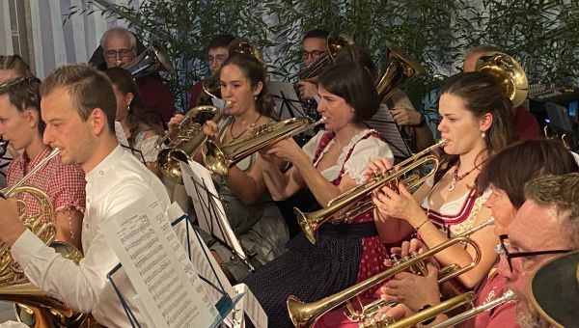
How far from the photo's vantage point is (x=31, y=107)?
4.05 metres

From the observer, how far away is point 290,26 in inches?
285

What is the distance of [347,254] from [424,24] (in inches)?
121

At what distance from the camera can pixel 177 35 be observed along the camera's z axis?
24.8ft

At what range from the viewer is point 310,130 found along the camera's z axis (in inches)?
206

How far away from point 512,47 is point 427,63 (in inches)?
24.4

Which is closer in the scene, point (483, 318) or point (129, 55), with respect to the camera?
point (483, 318)

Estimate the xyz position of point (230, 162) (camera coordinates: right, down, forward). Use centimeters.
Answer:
(-28, -1, 421)

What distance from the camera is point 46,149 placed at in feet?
13.0

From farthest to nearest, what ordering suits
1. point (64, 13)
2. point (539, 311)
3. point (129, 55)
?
point (64, 13), point (129, 55), point (539, 311)

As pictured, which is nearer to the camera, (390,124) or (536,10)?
(390,124)

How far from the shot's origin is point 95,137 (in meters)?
3.01

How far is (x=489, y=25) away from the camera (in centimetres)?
640

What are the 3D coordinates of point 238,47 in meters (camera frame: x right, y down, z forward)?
(-0.34, -0.78, 5.95)

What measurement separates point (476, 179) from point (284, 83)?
2.32 metres

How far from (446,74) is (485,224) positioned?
3.97 m

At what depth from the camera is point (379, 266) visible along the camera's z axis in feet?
12.4

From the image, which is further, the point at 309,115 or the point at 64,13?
the point at 64,13

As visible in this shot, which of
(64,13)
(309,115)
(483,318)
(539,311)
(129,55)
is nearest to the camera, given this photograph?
(539,311)

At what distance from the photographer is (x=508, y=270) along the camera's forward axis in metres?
2.19

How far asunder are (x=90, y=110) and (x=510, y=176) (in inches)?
55.0

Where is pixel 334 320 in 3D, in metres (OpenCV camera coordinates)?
(0.18, 0.62, 3.50)

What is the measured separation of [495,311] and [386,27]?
4.18 meters
